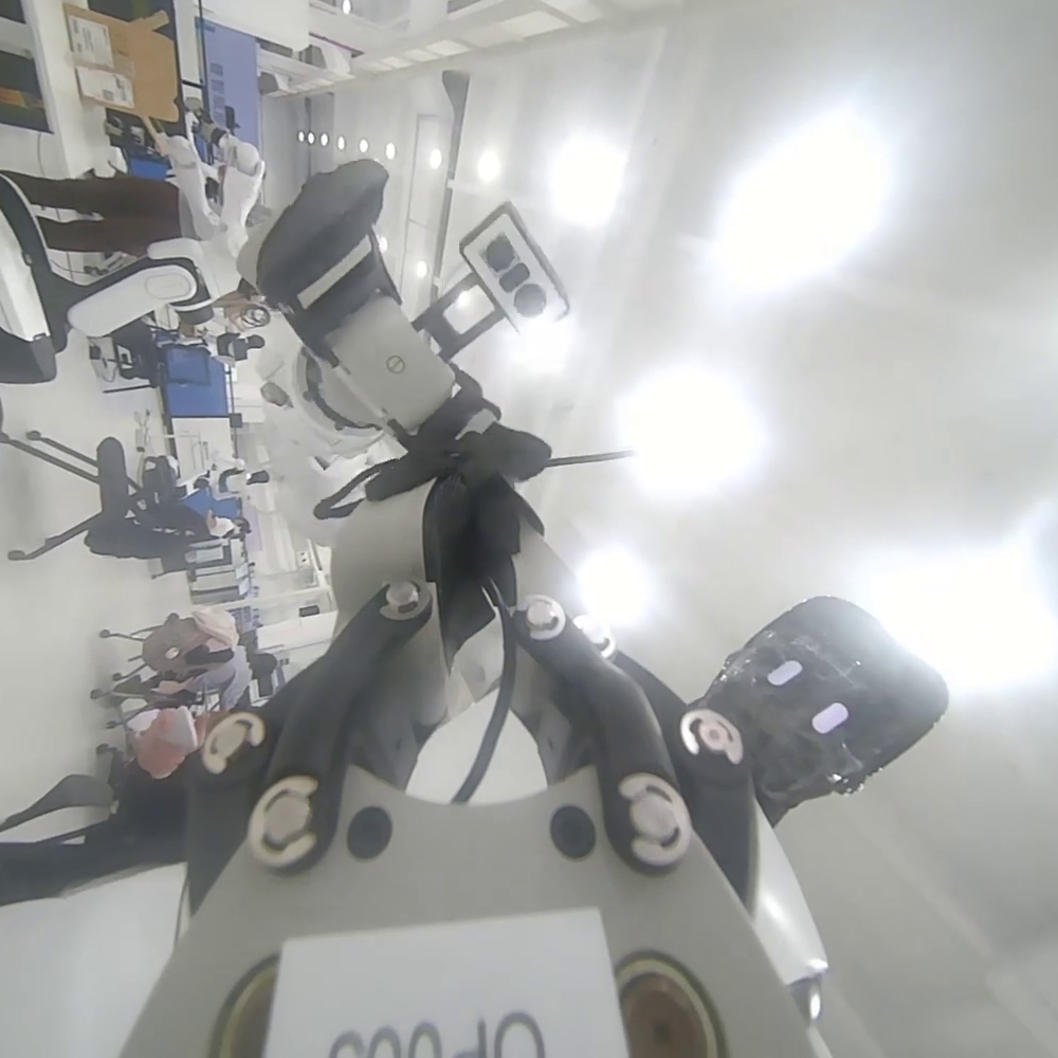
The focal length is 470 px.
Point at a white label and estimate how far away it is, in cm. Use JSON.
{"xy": [526, 986], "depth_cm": 4.7}
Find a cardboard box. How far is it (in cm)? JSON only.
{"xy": [126, 62], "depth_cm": 150.3}
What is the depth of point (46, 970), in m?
0.25
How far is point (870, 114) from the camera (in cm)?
263.9
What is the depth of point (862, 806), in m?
3.27
